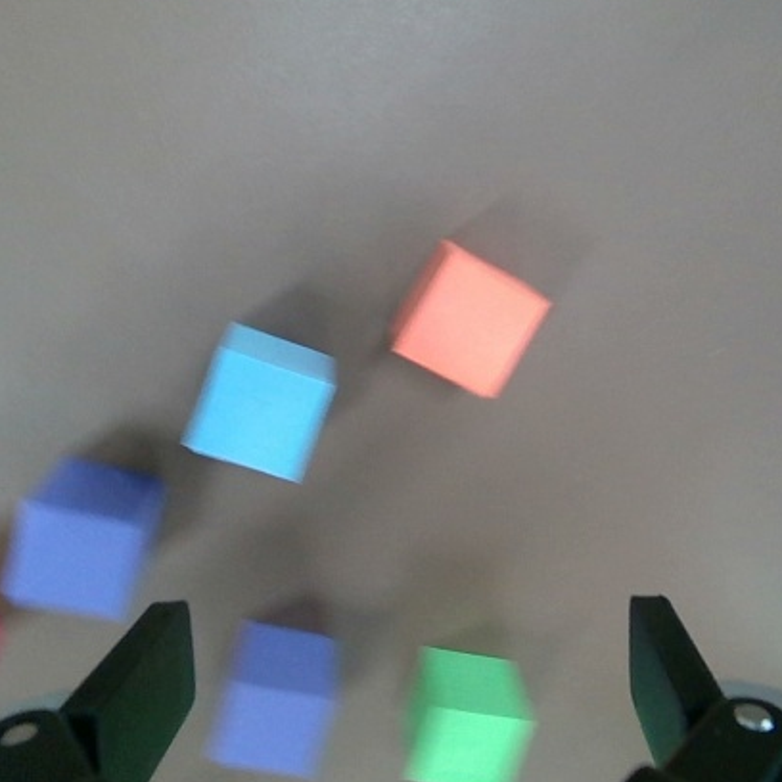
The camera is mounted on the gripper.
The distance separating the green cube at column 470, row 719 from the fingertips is 357 mm.
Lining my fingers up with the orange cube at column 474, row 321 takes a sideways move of 21 mm right.
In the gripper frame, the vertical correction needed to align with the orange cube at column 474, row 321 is 44 mm up.
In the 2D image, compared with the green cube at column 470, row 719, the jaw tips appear higher.
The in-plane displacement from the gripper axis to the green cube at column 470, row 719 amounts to 20 mm right and 215 mm down.
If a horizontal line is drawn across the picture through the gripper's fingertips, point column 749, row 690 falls below it.
